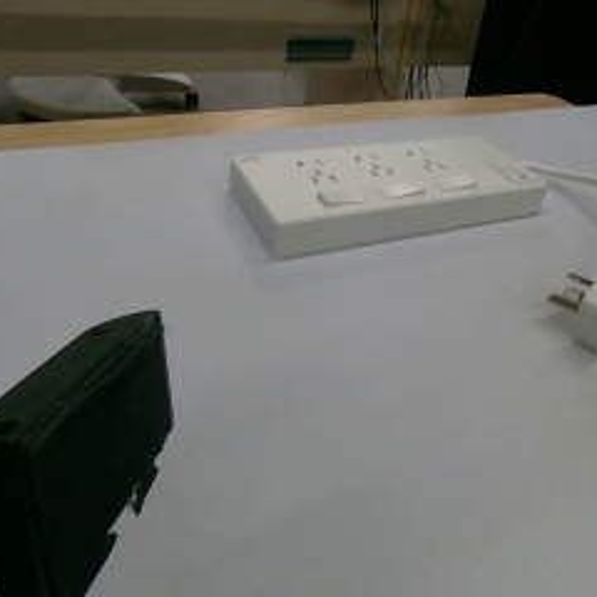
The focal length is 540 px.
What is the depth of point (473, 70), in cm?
154.3
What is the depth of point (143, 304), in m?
0.273
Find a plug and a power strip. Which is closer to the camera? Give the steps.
Plug: at (595, 302), depth: about 27.3 cm
Power strip: at (337, 197), depth: about 32.9 cm
Comparison: 27.3 < 32.9
Answer: plug
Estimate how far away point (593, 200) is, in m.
0.440
